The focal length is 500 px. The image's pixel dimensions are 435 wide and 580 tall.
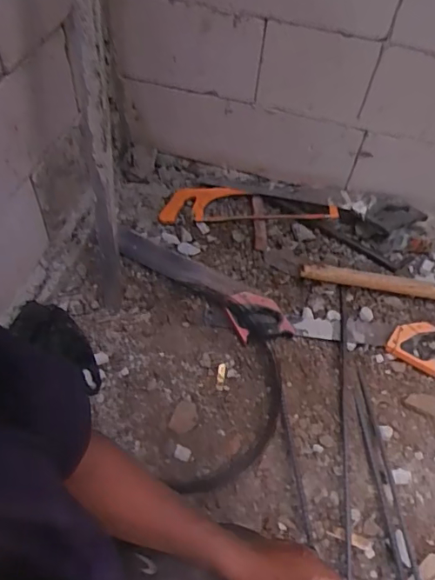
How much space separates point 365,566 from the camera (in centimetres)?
82.3

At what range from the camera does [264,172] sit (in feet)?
4.247

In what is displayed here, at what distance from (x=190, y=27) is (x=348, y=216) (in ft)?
1.851

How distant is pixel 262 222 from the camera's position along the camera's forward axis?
3.948ft

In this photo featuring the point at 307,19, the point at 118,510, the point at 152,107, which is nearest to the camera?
the point at 118,510

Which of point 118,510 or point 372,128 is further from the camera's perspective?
point 372,128

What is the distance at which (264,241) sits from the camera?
1192 mm

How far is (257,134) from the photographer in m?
1.213

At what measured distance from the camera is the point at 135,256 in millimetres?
1180

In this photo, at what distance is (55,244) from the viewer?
44.74 inches

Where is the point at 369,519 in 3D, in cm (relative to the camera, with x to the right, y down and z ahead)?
(26.3, 39.8, 86.6)

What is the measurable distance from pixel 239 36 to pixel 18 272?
670 millimetres

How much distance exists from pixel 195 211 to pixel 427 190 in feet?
1.833

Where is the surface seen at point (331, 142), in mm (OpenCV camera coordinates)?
(267, -348, 1172)

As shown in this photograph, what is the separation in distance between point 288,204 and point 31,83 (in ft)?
2.159

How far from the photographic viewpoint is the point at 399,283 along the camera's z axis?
1102 mm

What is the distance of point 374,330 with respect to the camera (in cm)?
108.0

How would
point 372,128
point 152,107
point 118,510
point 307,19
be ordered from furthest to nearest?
point 152,107 → point 372,128 → point 307,19 → point 118,510

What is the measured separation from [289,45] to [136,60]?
0.361 meters

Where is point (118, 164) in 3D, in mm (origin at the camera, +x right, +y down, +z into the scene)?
(-258, -327, 1292)

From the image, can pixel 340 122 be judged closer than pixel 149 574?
No

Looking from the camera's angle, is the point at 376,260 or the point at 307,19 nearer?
the point at 307,19

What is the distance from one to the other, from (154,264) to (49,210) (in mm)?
261
